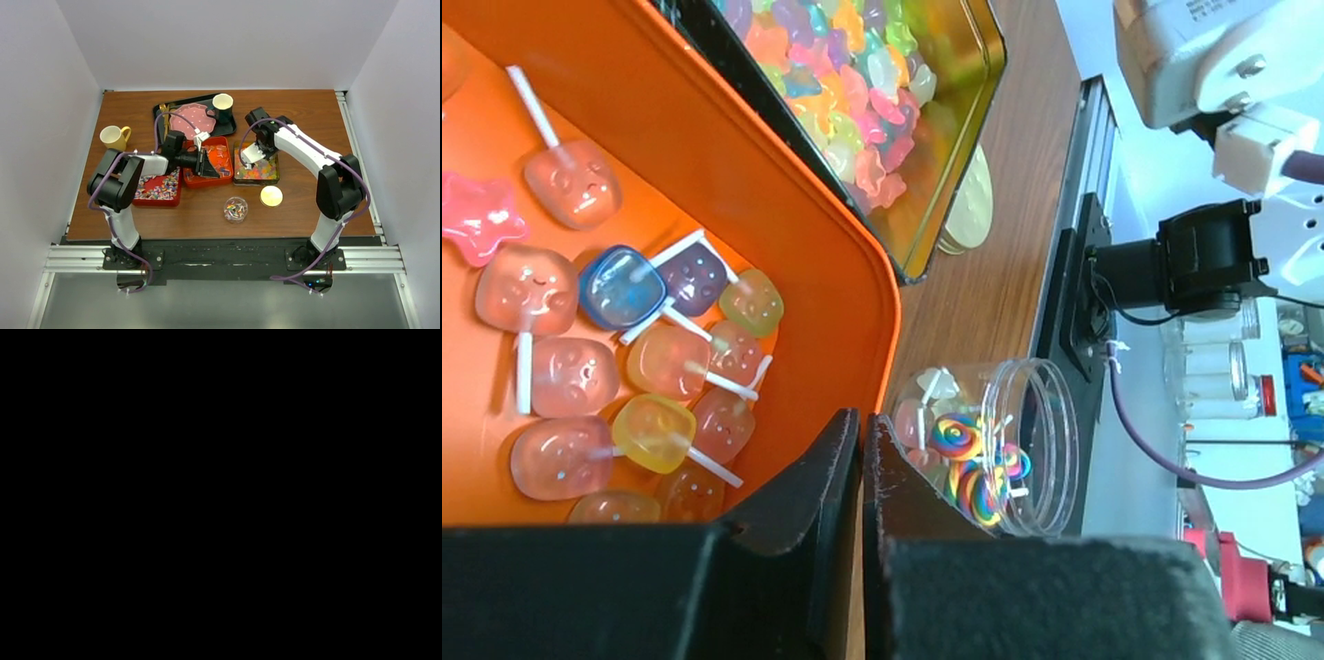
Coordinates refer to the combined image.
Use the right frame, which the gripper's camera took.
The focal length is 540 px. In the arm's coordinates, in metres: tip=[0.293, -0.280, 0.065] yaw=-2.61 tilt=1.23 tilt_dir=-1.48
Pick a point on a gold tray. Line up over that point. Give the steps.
Gold tray: at (843, 83)
Spot straight below the gripper: (766, 424)
Offset right in the picture: about 0.032 m
Offset up in the picture: about 0.141 m
Picture right, in the arm's axes = (cos(yaw), sin(yaw)) = (cos(-2.61), sin(-2.61)) = (-0.862, -0.507)
Picture up, in the arm's axes = (-sin(yaw), cos(yaw)) = (0.507, -0.862)
Move = offset right * picture right + offset up * picture up = 0.032 * (-0.862, -0.507) + 0.141 * (0.507, -0.862) = (0.044, -0.138) m
Target = tip + move = (0.293, -0.280) + (0.044, -0.138) = (0.337, -0.418) m
Distance to move = sqrt(0.044^2 + (-0.138)^2) = 0.145 m
Already lined up (within 0.02 m)? 0.145 >= 0.02, so no
